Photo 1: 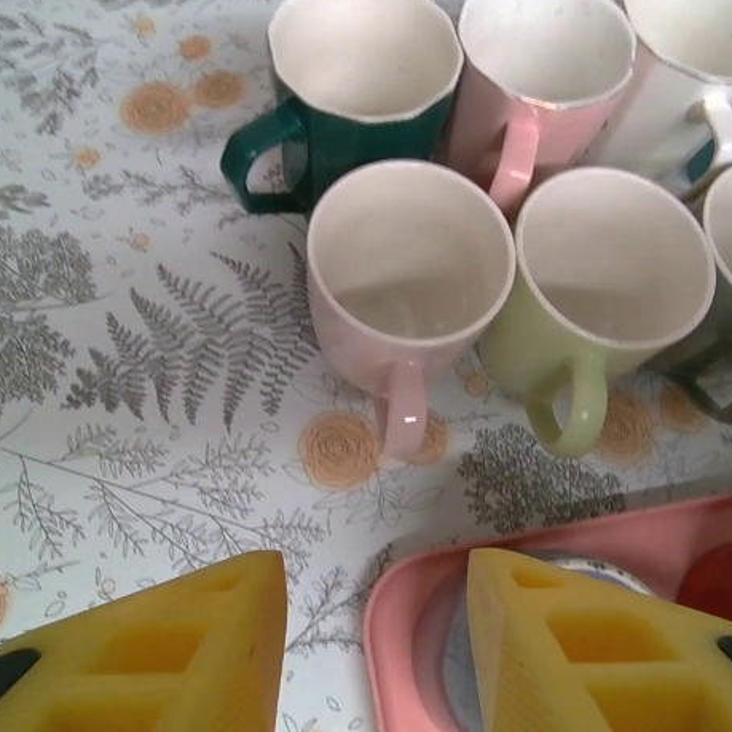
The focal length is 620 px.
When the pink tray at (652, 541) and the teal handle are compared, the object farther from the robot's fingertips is the pink tray.
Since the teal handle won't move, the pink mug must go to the left in the image to meet it.
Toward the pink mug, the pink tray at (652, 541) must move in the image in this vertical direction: up.
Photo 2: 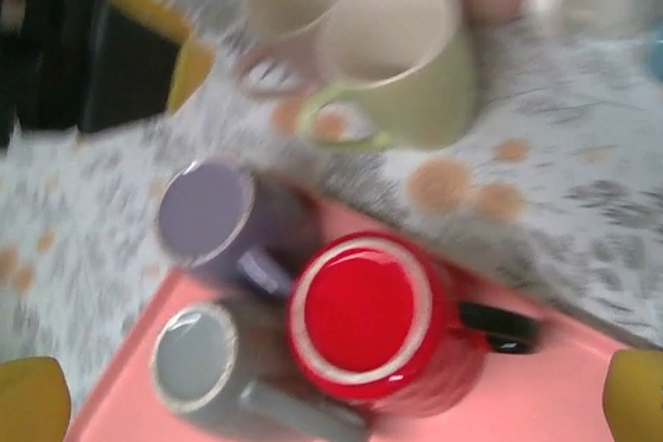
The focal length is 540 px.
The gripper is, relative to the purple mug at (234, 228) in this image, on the right.
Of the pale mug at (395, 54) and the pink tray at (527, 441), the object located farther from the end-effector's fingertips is the pale mug.
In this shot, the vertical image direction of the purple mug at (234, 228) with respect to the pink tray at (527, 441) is up.
